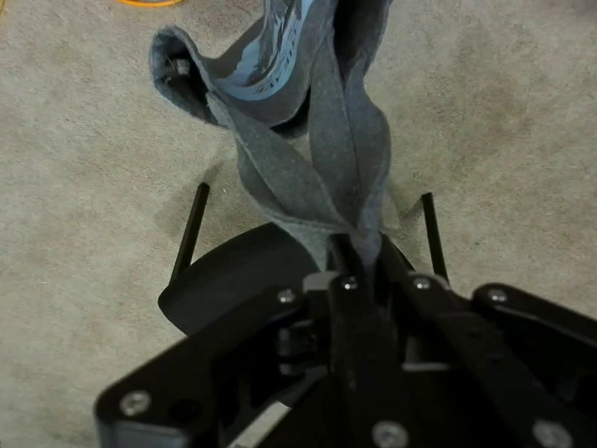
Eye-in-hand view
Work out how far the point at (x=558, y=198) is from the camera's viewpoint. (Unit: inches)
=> 49.7
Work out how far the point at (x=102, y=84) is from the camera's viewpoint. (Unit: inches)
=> 42.4
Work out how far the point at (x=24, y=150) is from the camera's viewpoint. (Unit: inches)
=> 46.7
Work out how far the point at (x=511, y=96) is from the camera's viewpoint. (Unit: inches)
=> 43.1
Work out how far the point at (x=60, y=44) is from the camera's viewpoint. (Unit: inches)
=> 40.3
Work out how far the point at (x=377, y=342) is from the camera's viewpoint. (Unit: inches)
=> 3.8
